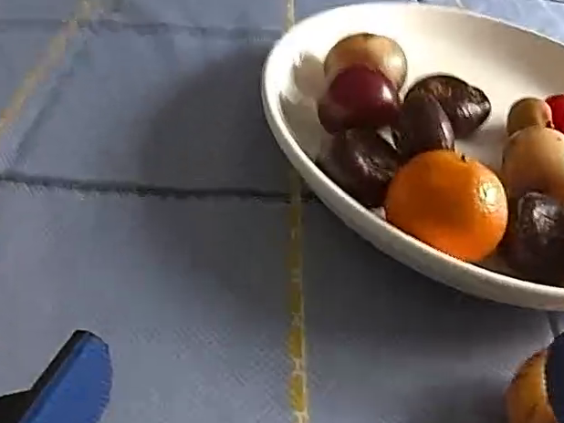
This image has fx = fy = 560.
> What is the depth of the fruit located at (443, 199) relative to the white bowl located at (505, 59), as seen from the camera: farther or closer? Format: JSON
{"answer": "closer"}
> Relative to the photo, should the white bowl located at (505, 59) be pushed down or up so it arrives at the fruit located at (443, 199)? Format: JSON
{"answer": "down"}
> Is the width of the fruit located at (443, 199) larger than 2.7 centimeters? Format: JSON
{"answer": true}
